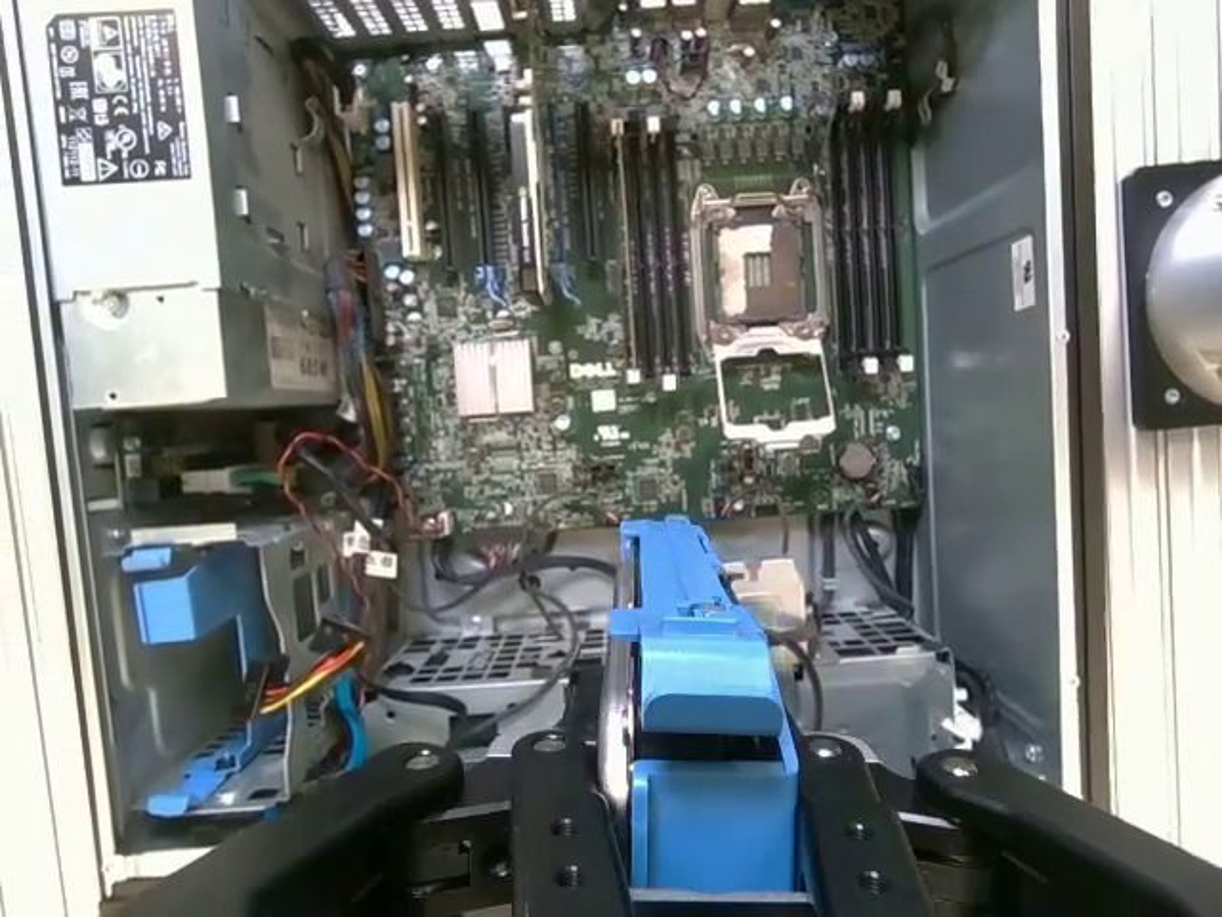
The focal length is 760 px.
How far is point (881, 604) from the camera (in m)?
0.48
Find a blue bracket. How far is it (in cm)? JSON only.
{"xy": [715, 822], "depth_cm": 9.9}
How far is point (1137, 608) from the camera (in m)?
0.48
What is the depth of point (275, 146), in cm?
36.1
